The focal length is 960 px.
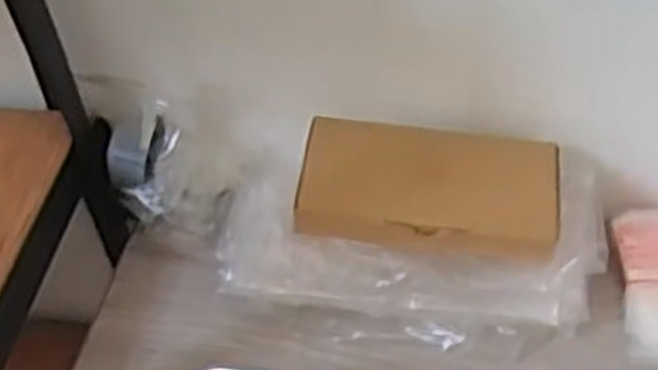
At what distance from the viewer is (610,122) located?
81.0 cm

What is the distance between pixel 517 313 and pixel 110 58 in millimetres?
391

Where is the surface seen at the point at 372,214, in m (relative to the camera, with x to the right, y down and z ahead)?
(0.033, 0.022, 0.723)

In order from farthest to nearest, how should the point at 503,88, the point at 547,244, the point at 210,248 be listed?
the point at 210,248, the point at 503,88, the point at 547,244

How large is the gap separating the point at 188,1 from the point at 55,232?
0.717 ft

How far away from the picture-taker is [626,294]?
0.770m

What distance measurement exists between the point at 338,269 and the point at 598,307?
8.63 inches

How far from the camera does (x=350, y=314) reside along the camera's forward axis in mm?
794

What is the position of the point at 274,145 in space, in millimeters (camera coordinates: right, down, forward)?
(-46, -33, 827)

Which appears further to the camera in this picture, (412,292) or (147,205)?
(147,205)

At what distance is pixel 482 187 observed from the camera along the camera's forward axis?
0.734 meters

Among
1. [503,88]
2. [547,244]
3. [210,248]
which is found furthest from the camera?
[210,248]

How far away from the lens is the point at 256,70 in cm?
78.1

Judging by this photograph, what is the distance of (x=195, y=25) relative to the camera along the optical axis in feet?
2.529

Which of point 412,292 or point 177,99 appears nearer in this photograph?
point 412,292

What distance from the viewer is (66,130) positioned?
0.832m

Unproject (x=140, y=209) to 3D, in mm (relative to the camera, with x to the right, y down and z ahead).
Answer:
(-158, 21, 832)

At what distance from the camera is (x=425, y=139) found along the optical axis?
2.513ft

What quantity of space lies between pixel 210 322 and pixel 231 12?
25.3 cm

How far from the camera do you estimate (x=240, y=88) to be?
0.805m

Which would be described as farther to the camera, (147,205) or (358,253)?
(147,205)

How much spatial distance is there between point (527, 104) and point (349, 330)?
0.238 m

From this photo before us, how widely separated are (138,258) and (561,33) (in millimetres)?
407
